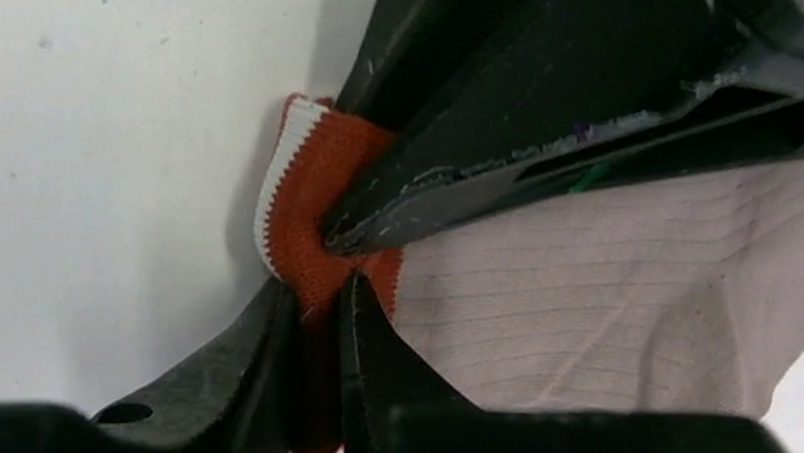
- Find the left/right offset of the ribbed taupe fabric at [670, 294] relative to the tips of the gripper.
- right 9.4 cm
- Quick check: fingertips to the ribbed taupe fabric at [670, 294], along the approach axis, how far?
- 2.0 cm
